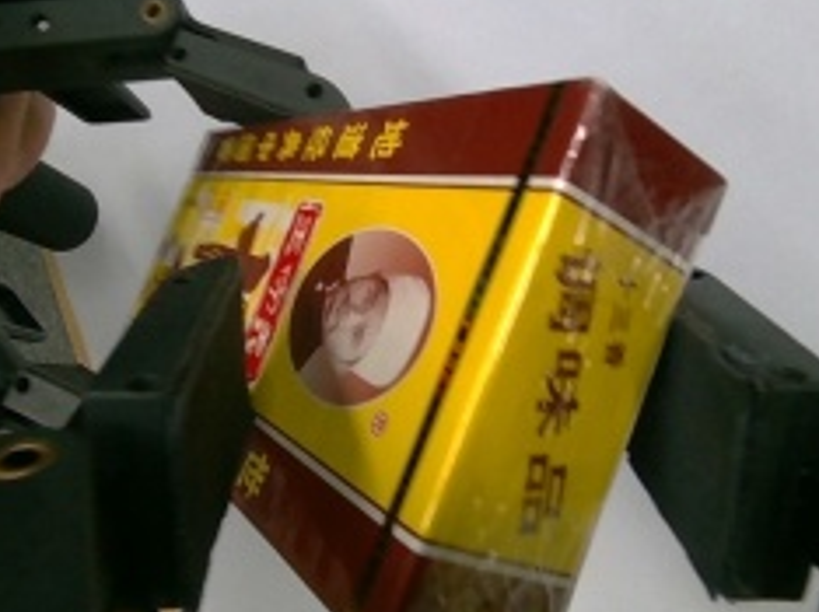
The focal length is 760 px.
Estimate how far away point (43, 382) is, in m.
0.137
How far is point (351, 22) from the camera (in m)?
0.318
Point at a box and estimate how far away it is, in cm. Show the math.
Position in the image: (463, 232)
Opposite edges: (308, 582), (490, 93)
Size in the image = sqrt((490 - 308)**2 + (582 - 93)**2) = 522 px
Physical size ~ 6.3 cm
Distance from the camera = focal length * physical size / size in the image = 760 * 6.3 / 522 = 9.2 cm
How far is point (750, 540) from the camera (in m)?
0.072
